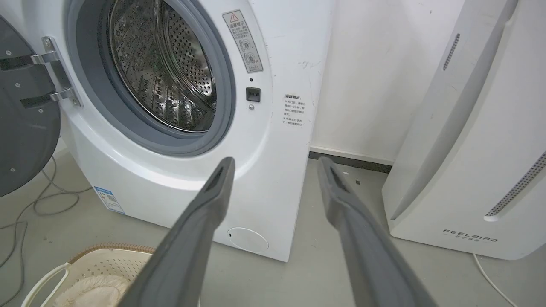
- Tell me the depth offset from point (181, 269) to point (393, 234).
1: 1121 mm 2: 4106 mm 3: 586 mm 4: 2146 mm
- 3
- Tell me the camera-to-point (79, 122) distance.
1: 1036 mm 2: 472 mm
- 2
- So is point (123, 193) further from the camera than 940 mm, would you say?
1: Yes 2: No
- 2
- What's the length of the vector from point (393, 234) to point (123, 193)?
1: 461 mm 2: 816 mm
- 2
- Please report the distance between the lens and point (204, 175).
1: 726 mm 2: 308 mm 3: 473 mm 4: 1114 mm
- 3
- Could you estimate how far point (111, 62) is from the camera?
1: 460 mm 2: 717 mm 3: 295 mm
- 1
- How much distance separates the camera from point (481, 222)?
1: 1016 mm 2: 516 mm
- 2
